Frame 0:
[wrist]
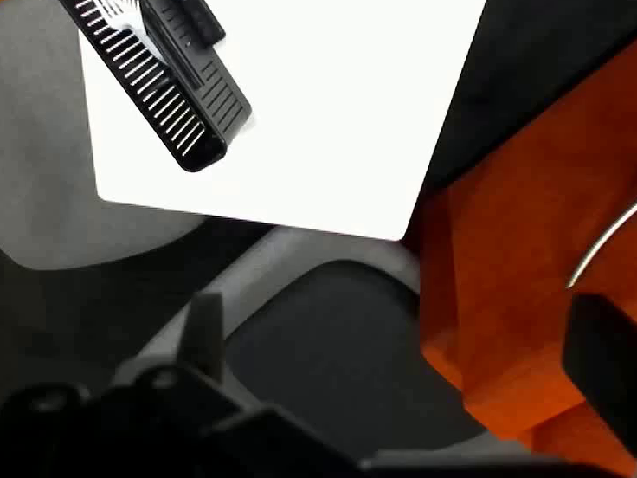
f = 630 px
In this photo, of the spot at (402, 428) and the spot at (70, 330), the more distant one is the spot at (70, 330).
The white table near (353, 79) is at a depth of 71.9 cm.
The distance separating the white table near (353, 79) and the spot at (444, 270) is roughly 51.1 cm.
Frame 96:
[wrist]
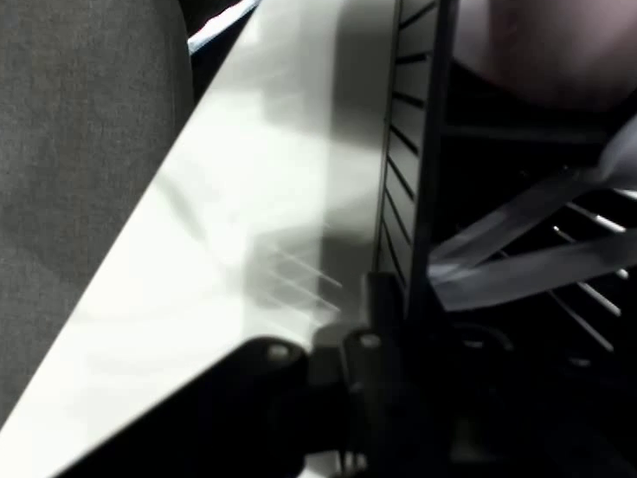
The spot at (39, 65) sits 48.4 cm from the camera.
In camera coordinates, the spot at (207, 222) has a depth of 27.3 cm.
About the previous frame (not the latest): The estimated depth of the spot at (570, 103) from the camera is 115.1 cm.
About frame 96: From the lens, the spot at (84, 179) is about 50.3 cm away.
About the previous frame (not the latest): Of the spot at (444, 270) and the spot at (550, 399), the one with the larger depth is the spot at (444, 270).
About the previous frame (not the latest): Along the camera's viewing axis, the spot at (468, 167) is 144.7 cm out.
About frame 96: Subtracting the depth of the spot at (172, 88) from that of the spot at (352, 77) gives -24.5 cm.
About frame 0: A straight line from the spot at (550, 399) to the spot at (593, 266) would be 17.4 cm long.
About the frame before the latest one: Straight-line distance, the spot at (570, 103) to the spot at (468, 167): 32.5 cm.
